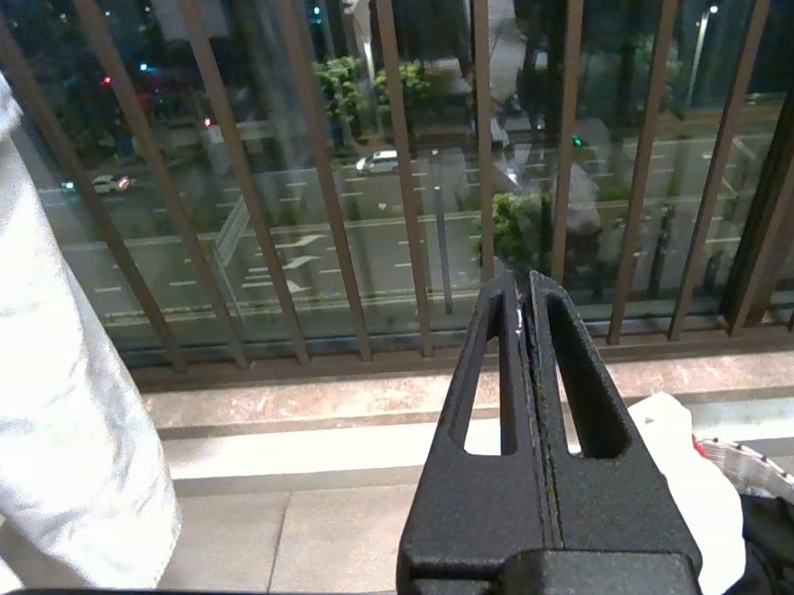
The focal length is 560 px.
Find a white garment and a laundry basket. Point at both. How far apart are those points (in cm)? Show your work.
White garment: at (704, 493), depth ~ 78.5 cm
Laundry basket: at (753, 471), depth ~ 94.0 cm
Gap across the image ~ 15.2 cm
Depth gap = 94.0 - 78.5 = 15.5 cm
Total distance = sqrt(gap across the image**2 + depth gap**2) = sqrt(15.2**2 + 15.5**2) = 21.7 cm
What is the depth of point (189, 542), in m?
1.214
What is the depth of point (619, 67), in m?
0.801
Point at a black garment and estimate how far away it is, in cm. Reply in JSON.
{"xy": [775, 582], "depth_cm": 79.4}
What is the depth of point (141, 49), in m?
0.750
